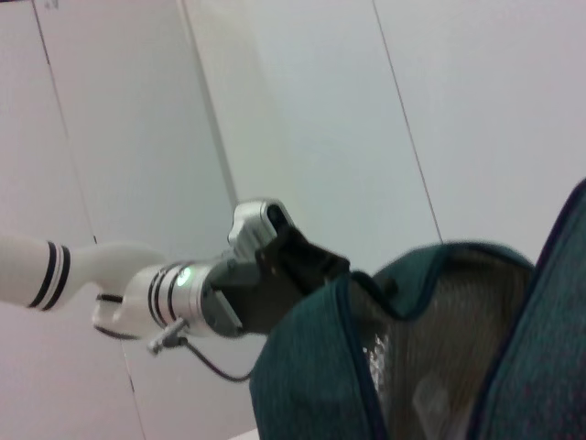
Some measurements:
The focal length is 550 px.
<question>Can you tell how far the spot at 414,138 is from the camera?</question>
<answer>Approximately 27.7 inches.</answer>
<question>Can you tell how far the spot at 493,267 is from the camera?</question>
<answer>Approximately 10.0 inches.</answer>
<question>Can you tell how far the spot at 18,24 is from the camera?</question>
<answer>Approximately 51.8 inches.</answer>
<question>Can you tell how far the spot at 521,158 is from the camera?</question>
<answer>Approximately 22.6 inches.</answer>
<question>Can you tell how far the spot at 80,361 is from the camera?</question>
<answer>Approximately 49.8 inches.</answer>
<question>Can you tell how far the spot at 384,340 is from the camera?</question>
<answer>Approximately 9.7 inches.</answer>
